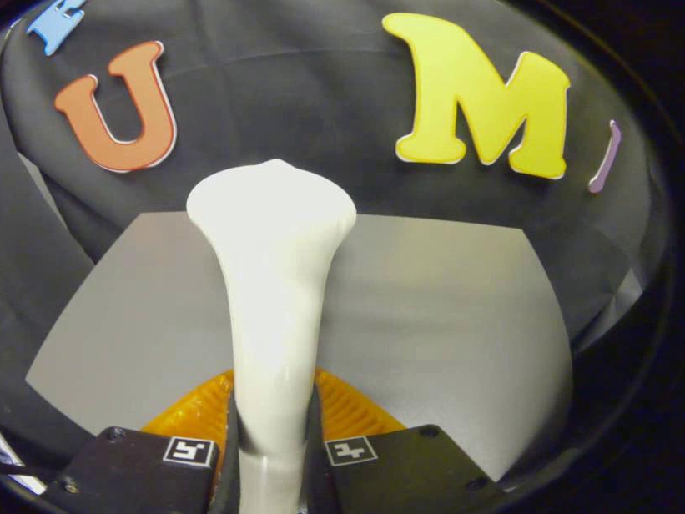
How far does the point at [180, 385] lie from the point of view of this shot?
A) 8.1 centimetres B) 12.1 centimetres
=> B
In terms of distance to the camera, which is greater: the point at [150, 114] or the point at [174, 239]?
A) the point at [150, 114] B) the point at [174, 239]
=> A
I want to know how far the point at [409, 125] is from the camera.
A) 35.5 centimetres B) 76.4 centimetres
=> A
